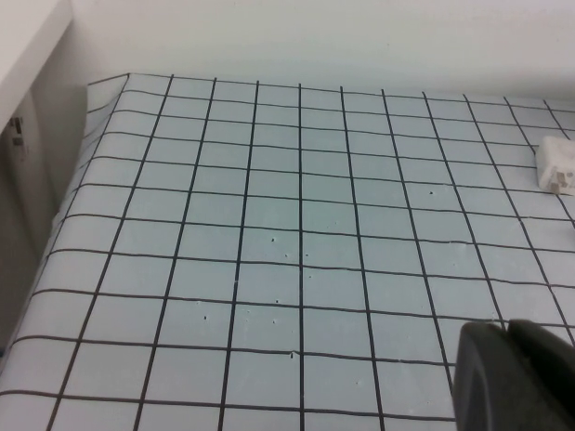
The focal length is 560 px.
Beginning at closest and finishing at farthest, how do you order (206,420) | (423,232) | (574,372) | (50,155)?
(574,372) < (206,420) < (423,232) < (50,155)

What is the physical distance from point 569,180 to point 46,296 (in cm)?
47.4

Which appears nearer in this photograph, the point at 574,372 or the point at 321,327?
the point at 574,372

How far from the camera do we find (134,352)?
37.9 centimetres

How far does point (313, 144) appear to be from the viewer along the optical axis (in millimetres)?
596

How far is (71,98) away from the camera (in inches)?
28.50

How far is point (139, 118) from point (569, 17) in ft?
1.677

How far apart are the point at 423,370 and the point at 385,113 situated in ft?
1.165

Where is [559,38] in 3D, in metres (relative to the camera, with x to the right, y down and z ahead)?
(0.327, -0.213, 0.684)

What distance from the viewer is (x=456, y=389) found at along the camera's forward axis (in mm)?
114

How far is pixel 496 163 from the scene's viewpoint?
0.592 m

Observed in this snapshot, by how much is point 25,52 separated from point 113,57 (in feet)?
0.498

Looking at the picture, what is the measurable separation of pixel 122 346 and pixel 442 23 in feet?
1.705

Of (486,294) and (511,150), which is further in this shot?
(511,150)

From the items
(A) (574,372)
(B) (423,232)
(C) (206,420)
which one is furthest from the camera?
(B) (423,232)

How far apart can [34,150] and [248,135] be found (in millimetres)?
308

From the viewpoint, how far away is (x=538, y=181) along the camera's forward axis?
22.39 inches

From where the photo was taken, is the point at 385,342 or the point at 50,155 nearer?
the point at 385,342

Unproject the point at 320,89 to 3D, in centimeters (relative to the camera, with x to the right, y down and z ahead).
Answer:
(4.0, -15.5, 69.3)

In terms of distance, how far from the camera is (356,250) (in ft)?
1.548

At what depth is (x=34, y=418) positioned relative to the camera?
339 millimetres

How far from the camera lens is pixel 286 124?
625 mm

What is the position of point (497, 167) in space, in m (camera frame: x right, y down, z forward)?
(0.217, -0.050, 0.587)
